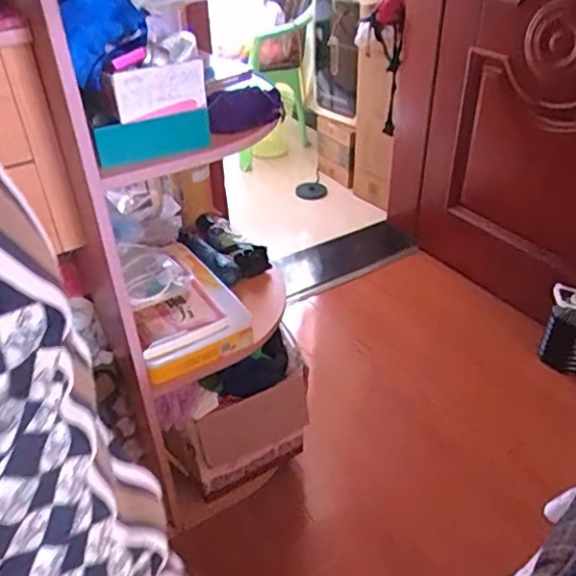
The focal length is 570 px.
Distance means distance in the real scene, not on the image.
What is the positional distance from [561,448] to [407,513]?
1.426 ft

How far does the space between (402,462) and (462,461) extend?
17.5 cm

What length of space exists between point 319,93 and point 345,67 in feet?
1.178

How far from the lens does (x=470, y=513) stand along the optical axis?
149.5cm

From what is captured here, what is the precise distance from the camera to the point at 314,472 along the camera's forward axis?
1678mm

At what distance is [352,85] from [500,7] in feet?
3.913

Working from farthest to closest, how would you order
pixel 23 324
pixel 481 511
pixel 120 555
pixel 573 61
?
pixel 481 511 → pixel 573 61 → pixel 120 555 → pixel 23 324

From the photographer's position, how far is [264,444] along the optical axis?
126.6 cm

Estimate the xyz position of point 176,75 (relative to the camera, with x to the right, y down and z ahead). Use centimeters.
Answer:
(-15.6, -29.7, 79.8)

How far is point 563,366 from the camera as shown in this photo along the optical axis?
163.5cm

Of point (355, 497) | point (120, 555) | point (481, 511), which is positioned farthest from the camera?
point (355, 497)

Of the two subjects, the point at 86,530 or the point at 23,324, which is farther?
the point at 86,530

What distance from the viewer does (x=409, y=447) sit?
1733mm

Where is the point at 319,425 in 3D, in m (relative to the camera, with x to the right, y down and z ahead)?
(0.098, 0.428, 1.784)

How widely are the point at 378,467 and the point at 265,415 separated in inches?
24.01

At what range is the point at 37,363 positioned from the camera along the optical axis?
184 millimetres

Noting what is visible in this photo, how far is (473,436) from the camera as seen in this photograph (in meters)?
1.685

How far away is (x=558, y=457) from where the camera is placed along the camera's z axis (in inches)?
58.13

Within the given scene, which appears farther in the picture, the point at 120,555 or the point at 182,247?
the point at 182,247

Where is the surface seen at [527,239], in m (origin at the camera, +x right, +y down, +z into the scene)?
(0.718, -0.144, 1.752)

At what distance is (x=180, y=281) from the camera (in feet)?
3.674

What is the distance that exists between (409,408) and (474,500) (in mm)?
353

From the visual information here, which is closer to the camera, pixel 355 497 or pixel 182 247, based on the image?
pixel 182 247
